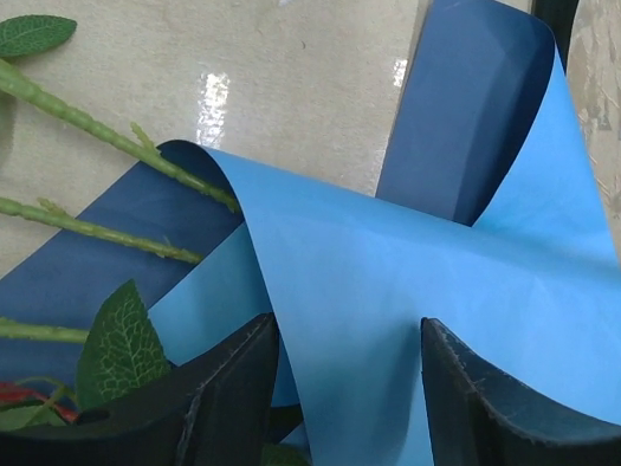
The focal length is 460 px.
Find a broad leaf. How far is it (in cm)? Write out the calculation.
Location: (123, 357)
Edges: (79, 358), (152, 327)
Span in pixels = sqrt((152 - 79)^2 + (358 - 327)^2) = 79 px
Real span ≈ 2.3 cm
Distance = focal length * real span / span in pixels = 460 * 2.3 / 79 = 13.4 cm
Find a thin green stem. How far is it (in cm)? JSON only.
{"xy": [55, 219], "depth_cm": 17.0}
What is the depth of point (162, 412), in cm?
7.3
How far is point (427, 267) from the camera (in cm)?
16.4
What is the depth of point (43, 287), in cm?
18.1
